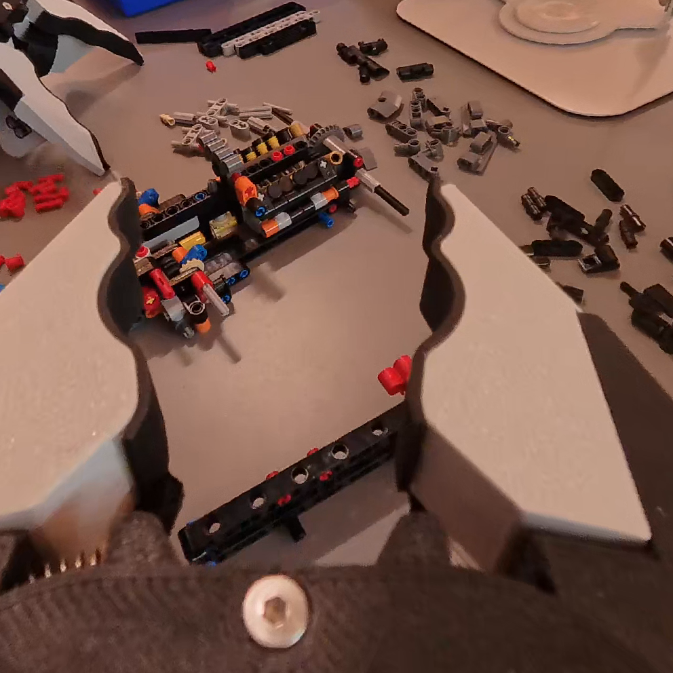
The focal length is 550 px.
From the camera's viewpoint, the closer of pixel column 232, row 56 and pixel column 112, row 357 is pixel column 112, row 357.
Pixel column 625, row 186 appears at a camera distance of 30 cm.
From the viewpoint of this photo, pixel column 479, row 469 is 7 cm away.
